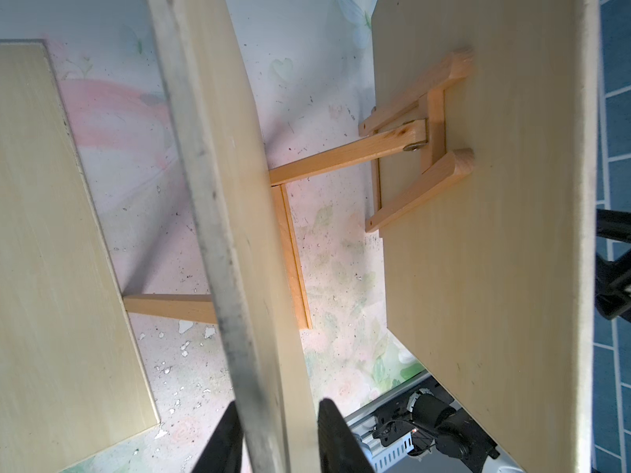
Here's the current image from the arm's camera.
- shift to point the fingers at the wooden strip at (453, 166): Right 13.0 cm and up 5.3 cm
- the board at (30, 391) sideways correction: Left 28.7 cm
- the wooden strip at (453, 166) along-axis distance ahead of gripper: 14.3 cm
